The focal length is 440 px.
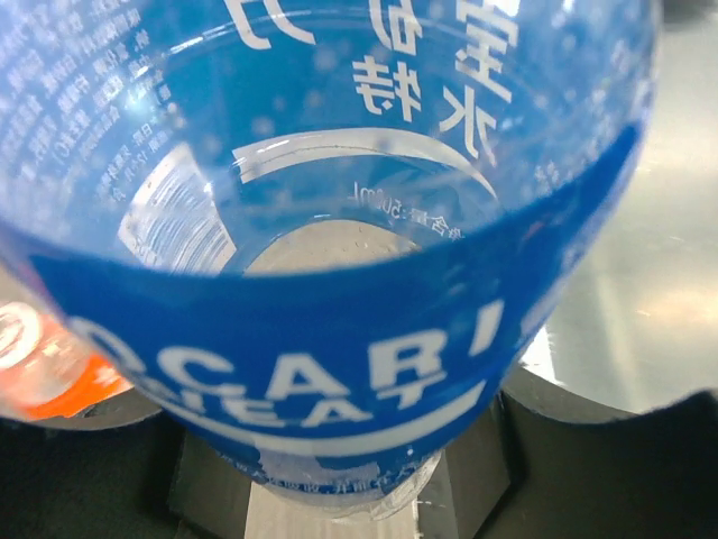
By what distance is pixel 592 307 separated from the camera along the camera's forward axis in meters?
0.390

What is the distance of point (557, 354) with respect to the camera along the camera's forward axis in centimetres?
37.5

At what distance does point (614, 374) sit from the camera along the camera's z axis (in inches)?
14.25

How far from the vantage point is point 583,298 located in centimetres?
39.5

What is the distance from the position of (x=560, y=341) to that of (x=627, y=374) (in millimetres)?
57

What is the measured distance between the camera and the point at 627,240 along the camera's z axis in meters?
0.410

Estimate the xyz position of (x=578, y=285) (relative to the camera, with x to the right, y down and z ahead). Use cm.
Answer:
(19.9, 1.3, 40.0)

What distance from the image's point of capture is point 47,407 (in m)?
0.217

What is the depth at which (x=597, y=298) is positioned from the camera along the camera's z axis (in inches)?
15.48

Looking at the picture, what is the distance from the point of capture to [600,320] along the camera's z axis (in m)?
0.385

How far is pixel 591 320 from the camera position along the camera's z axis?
1.266ft

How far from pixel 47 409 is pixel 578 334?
1.260ft

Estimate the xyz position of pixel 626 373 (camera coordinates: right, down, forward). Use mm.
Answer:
(220, 83, 360)

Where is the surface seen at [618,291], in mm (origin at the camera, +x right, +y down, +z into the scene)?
(232, 17, 392)
